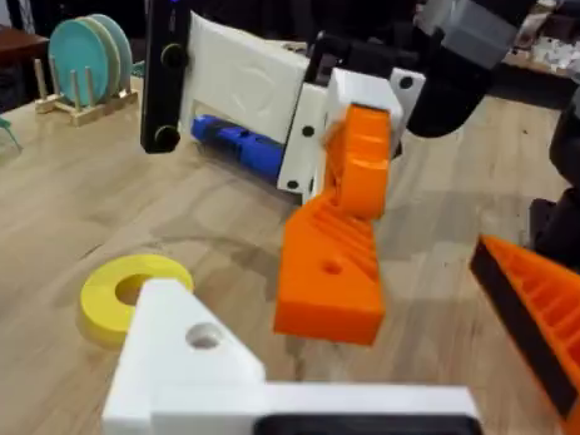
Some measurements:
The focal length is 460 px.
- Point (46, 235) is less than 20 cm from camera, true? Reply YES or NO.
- NO
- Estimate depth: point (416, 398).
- It's about 12.3 cm away.
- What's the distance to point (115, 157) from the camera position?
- That's 56.9 cm.
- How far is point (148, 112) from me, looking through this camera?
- Roughly 33.8 cm from the viewpoint.
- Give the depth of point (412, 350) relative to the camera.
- Approximately 36.2 cm.
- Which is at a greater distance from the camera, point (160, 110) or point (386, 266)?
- My answer is point (386, 266).
